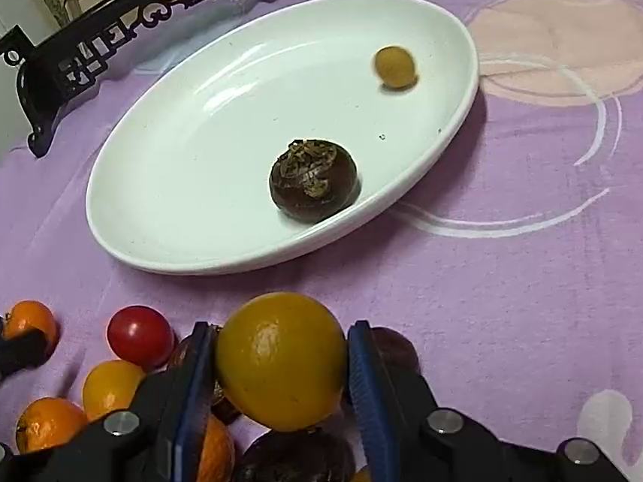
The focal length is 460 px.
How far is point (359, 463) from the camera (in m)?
0.146
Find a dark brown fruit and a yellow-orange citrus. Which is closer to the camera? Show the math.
Dark brown fruit: pixel (315, 181), depth ≈ 20.8 cm
Yellow-orange citrus: pixel (281, 361), depth ≈ 10.7 cm
Compare the depths: 10.7 < 20.8
Answer: yellow-orange citrus
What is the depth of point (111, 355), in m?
0.227
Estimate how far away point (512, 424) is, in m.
0.132
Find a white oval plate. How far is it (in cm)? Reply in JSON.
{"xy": [172, 209], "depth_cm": 28.0}
